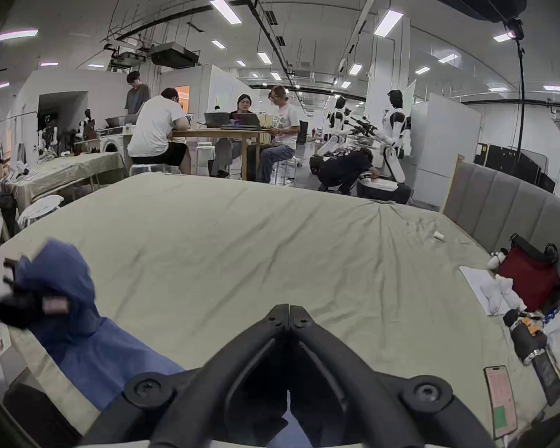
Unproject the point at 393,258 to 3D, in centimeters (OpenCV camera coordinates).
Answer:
(33.1, 10.4, 52.2)

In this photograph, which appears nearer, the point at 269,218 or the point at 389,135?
the point at 269,218

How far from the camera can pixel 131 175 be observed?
1540 mm

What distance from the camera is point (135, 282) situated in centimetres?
35.3

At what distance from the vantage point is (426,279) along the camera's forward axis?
1.438 ft

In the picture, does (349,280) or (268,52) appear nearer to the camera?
(349,280)

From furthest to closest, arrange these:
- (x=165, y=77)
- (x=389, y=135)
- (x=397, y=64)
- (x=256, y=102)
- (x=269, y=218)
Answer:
1. (x=256, y=102)
2. (x=165, y=77)
3. (x=397, y=64)
4. (x=389, y=135)
5. (x=269, y=218)

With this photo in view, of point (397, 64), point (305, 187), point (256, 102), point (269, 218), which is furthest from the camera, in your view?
point (256, 102)

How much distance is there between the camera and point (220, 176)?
8.099ft

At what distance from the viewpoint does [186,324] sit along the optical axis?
0.295 meters

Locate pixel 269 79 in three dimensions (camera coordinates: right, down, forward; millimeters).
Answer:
(-538, -6002, 6979)

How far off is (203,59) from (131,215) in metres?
8.069

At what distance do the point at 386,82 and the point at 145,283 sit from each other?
640.6 centimetres

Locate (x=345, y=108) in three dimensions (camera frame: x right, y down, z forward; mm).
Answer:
(1245, -2247, 3351)

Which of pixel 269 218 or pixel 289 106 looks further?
pixel 289 106

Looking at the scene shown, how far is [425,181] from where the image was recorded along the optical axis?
98.09 inches

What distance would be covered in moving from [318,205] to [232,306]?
622 mm

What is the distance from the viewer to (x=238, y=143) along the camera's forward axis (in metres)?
2.462

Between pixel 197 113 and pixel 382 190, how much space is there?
21.129ft

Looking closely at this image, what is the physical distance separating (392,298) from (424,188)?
2997mm

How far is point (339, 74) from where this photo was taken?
6.190 meters

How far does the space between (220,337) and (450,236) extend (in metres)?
0.950

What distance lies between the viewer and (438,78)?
4.483 meters
